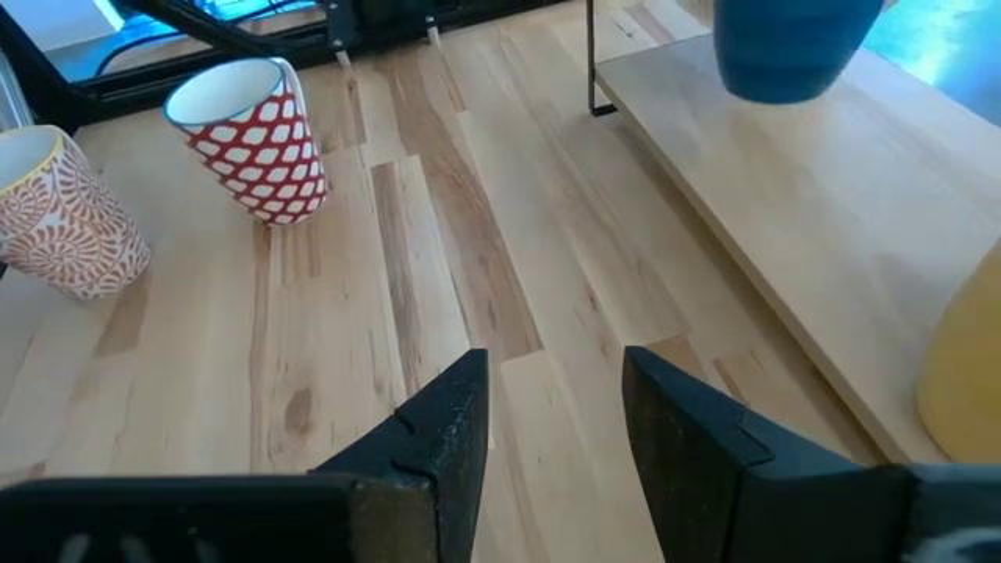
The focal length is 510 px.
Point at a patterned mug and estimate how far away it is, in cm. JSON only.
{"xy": [279, 182], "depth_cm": 37.8}
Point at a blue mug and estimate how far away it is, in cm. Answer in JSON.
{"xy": [787, 39], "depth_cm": 25.1}
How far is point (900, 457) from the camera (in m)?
0.211
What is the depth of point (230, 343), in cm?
34.6
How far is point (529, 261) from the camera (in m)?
0.358
